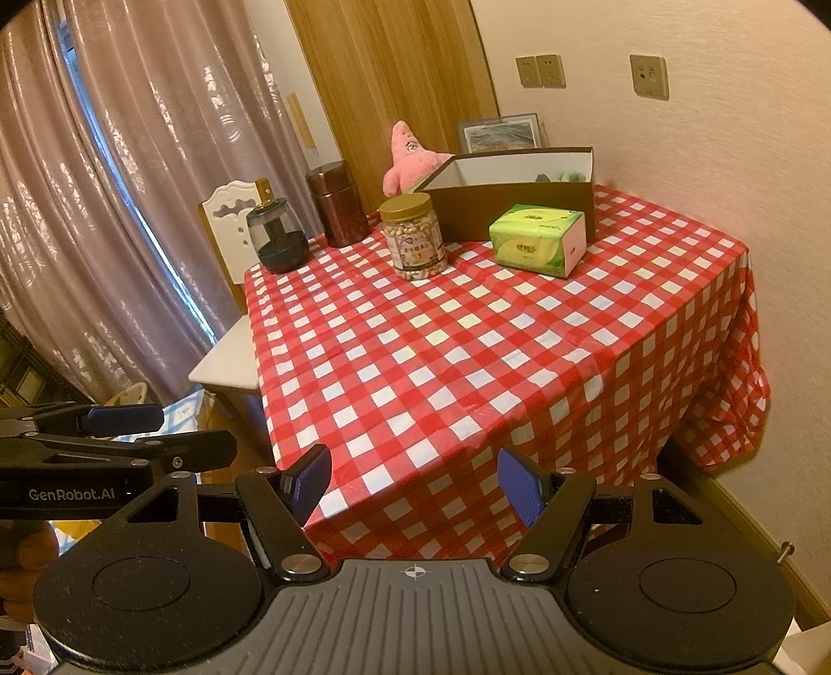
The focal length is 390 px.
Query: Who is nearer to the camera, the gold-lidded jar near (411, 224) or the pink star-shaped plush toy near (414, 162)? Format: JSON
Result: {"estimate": "gold-lidded jar"}
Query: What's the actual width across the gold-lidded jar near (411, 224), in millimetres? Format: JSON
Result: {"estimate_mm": 95}
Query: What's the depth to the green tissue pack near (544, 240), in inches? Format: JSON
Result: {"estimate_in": 21.4}
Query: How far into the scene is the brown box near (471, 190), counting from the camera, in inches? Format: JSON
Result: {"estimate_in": 25.9}
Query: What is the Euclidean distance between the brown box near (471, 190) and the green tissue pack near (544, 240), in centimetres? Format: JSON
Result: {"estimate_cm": 19.3}
